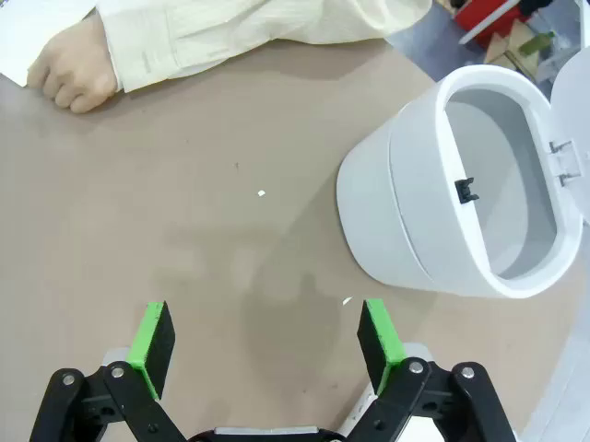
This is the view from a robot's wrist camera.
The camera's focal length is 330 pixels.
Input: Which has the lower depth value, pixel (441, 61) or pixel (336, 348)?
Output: pixel (336, 348)
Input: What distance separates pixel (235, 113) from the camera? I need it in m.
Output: 0.255
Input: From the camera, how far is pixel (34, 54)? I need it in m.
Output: 0.213
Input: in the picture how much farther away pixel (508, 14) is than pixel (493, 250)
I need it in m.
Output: 0.974
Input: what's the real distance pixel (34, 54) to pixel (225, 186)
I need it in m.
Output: 0.236
